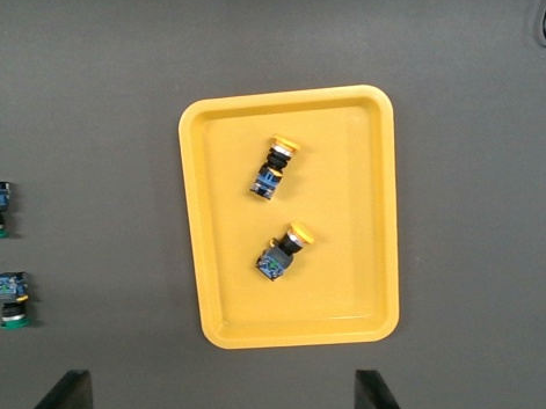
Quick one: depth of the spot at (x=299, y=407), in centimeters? Around 64.9 cm.
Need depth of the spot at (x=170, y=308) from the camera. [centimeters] About 63.0 cm from the camera.
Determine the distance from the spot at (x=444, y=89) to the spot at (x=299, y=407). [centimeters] Close to 48.0 cm.
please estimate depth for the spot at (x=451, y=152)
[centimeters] Looks like 59.2 cm.
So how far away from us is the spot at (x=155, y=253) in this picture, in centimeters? Estimated at 61.8 cm.
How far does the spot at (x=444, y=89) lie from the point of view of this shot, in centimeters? Maybe 58.0 cm.
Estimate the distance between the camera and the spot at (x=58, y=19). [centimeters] About 57.5 cm.
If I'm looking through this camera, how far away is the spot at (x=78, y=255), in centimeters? That's 62.1 cm.
